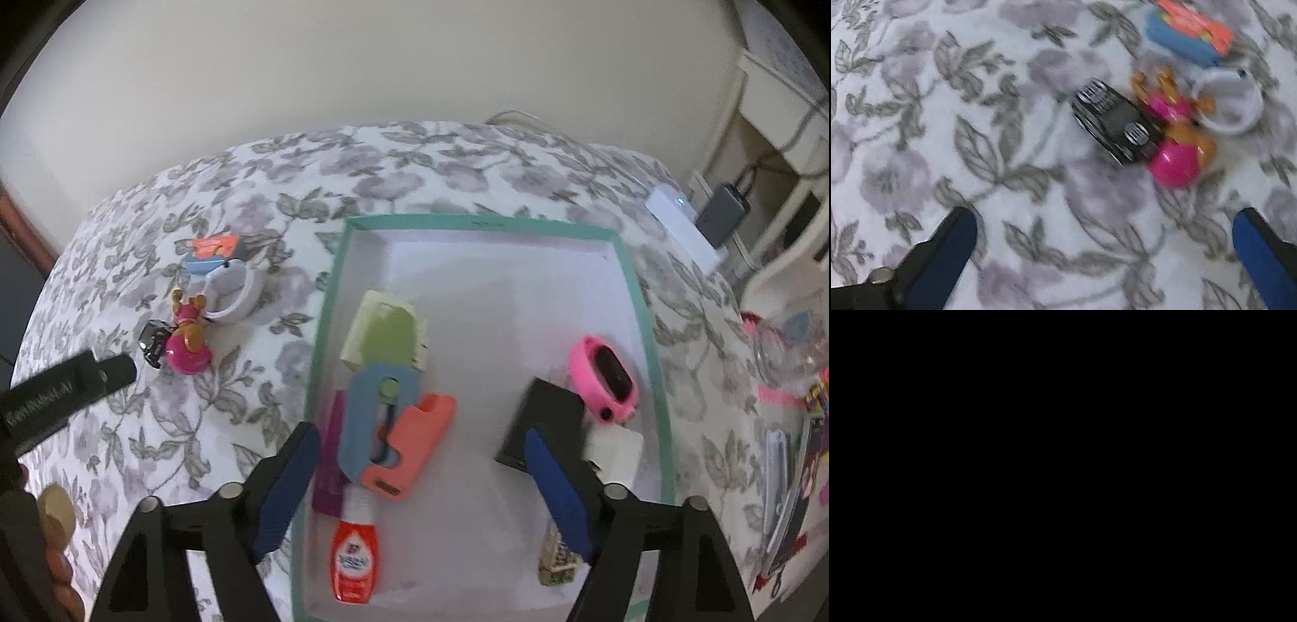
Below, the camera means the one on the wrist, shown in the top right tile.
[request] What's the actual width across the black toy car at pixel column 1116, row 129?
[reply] 1.3 in
